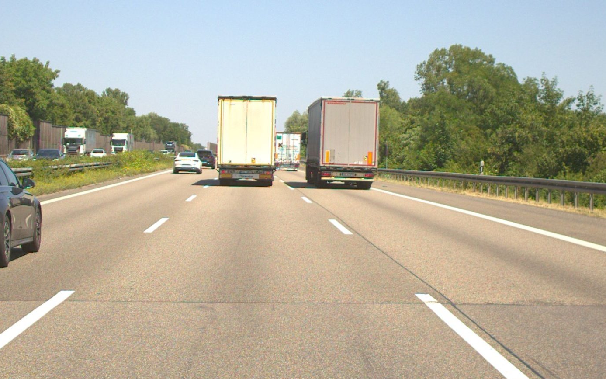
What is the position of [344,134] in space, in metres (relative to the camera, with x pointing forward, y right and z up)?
(64.50, 1.78, 2.33)

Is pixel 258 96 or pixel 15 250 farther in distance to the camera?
pixel 258 96

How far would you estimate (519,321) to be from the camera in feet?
44.3

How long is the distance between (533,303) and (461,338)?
10.1 ft

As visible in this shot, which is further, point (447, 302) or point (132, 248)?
point (132, 248)

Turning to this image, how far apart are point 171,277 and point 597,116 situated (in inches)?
2164

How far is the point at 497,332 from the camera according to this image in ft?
41.9

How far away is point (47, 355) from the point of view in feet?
35.6

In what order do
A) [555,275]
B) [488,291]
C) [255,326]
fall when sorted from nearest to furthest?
[255,326] < [488,291] < [555,275]

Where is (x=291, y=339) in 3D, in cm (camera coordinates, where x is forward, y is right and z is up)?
(1205, -9, -120)

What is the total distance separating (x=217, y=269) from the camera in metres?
18.8

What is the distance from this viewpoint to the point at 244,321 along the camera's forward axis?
1336 cm

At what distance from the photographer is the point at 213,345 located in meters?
11.6

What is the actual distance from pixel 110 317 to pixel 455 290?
4304 millimetres

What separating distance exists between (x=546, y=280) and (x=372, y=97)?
154 ft

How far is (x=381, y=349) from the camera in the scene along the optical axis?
37.9ft

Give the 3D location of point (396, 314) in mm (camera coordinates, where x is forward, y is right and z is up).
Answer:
(13964, 870, -1153)

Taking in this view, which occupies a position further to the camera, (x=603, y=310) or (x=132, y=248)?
(x=132, y=248)

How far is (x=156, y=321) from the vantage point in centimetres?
1313

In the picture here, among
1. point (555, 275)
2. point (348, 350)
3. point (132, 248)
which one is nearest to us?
point (348, 350)

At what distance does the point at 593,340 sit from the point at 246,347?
9.54ft

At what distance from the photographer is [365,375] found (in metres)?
10.2

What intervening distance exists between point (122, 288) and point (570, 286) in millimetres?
5040
